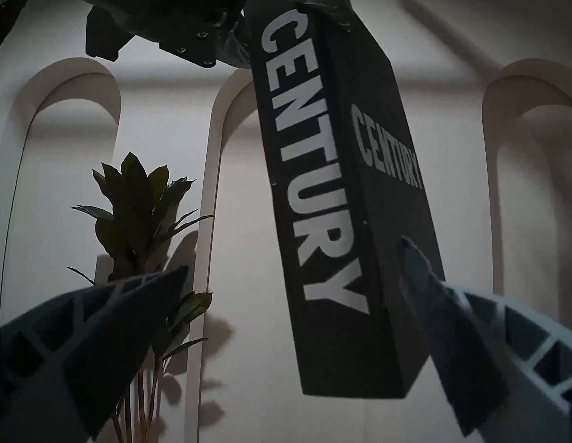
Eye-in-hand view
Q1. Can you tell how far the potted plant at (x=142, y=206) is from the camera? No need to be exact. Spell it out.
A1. One hundred twenty-three centimetres

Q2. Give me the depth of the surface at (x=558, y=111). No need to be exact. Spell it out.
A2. One hundred fifty-seven centimetres

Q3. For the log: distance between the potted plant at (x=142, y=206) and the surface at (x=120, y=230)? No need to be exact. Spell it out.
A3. Twelve centimetres

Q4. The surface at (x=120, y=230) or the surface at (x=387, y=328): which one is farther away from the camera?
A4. The surface at (x=120, y=230)

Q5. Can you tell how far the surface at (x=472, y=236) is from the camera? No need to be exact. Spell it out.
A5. One hundred thirty-seven centimetres

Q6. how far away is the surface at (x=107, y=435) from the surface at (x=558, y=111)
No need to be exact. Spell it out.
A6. Two hundred eighty-two centimetres

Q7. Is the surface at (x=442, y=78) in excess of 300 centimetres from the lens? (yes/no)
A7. No

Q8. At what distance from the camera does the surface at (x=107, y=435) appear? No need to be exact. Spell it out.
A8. One hundred forty centimetres

